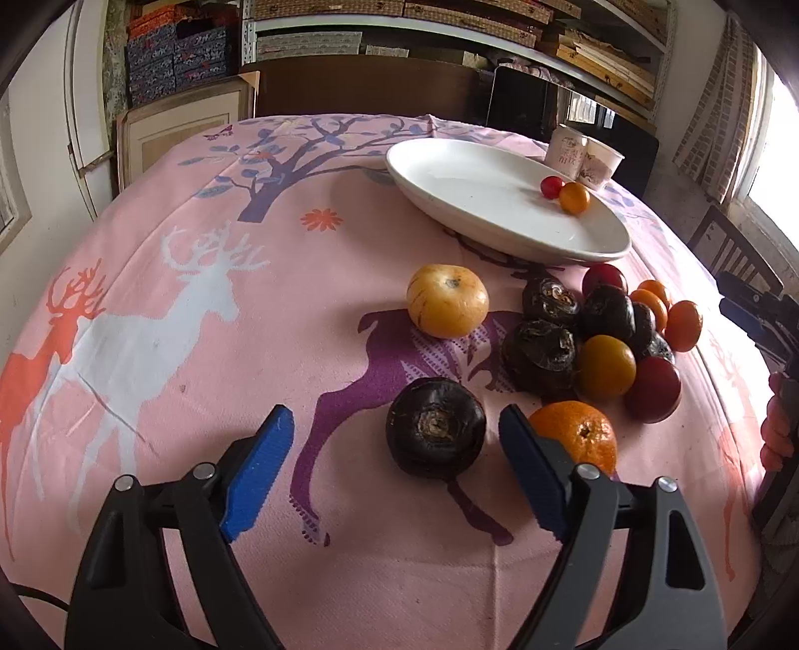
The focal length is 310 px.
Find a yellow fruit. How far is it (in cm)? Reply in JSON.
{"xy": [446, 299], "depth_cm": 14.5}
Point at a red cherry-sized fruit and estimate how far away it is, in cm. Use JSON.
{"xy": [551, 186], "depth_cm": 30.1}
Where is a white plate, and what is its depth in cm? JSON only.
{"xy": [475, 199], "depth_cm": 27.2}
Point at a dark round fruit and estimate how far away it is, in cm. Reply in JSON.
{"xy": [436, 434], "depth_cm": 11.1}
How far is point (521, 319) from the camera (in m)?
0.18
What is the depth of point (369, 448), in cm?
12.4
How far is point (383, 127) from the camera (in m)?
0.43
